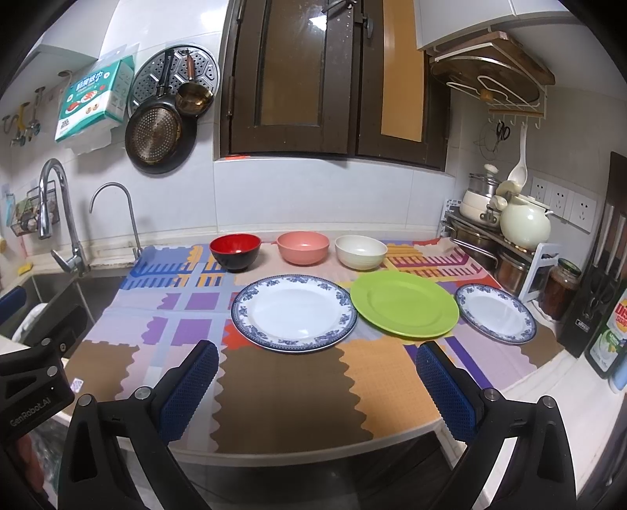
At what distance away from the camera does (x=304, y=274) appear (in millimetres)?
541

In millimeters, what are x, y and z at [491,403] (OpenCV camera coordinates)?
(58, 45, 56)

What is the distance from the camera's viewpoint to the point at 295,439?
21.5 cm

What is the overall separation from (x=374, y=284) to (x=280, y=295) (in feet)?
0.631

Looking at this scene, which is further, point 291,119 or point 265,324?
point 291,119

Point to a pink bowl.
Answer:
[303, 247]

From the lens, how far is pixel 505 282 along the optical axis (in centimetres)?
51.2

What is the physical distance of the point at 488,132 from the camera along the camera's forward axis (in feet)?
1.808

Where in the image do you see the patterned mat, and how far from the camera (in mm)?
(282, 388), 276 mm

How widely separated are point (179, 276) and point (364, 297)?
0.414m

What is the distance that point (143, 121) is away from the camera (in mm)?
407

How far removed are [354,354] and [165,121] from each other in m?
0.658

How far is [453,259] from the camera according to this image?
0.669 meters

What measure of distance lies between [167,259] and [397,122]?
80.5cm

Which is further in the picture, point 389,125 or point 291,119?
point 389,125

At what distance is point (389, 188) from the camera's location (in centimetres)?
67.7

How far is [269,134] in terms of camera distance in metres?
0.569

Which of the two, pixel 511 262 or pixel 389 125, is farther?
pixel 389 125

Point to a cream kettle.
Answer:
(523,224)

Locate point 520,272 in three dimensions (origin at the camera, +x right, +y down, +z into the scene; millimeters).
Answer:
(527, 6, 463)

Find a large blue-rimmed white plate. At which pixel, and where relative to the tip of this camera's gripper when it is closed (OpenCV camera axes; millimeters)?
[294, 312], offset (-41, 38, 285)

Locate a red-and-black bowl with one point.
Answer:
[235, 251]

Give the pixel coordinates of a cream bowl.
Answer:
[361, 251]
